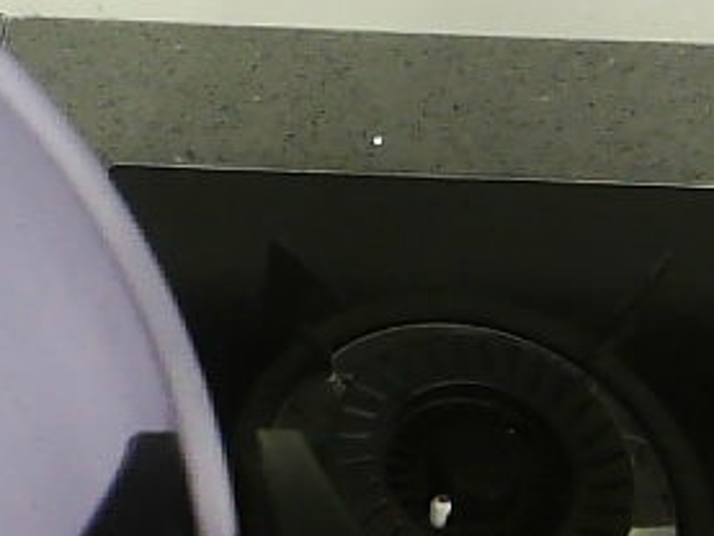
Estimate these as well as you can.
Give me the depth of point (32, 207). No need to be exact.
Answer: 0.14 meters
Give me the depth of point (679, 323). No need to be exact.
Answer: 0.55 meters
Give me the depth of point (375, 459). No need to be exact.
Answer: 0.46 meters
